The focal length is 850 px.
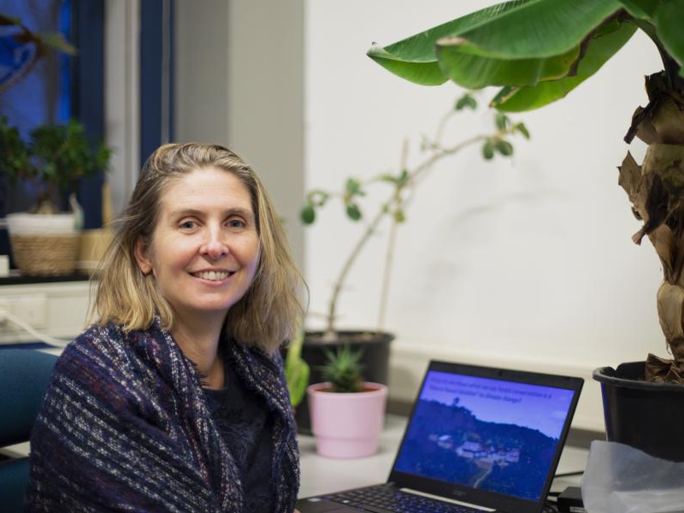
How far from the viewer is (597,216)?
154cm

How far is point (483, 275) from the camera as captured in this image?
171 cm

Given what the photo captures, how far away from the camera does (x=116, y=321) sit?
1104 millimetres

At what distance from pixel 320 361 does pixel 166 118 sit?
0.82 m

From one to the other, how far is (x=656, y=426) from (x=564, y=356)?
1.87 ft

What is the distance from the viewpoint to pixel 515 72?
3.19 ft

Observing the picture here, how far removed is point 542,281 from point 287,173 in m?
0.71

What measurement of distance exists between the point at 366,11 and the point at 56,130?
2.43 ft

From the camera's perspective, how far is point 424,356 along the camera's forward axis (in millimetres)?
1739

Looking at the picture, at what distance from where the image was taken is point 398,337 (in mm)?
1864

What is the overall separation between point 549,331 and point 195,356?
0.72 m

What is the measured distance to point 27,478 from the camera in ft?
4.20

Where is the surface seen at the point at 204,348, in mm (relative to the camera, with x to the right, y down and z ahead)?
(-192, 128, 1198)

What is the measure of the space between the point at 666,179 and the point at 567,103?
597 mm

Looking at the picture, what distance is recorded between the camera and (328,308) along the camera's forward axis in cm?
192

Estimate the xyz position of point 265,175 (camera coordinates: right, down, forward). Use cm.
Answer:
(-18, -19, 202)

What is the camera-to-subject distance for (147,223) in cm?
115

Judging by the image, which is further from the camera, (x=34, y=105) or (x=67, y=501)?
(x=34, y=105)

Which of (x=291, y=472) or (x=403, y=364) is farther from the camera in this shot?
(x=403, y=364)

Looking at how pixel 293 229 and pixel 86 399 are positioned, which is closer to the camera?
pixel 86 399

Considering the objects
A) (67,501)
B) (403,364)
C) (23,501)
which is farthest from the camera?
(403,364)

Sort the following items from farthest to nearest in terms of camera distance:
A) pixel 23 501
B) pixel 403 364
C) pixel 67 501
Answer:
1. pixel 403 364
2. pixel 23 501
3. pixel 67 501

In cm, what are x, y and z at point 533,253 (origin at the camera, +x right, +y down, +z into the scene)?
(37, -1, 163)
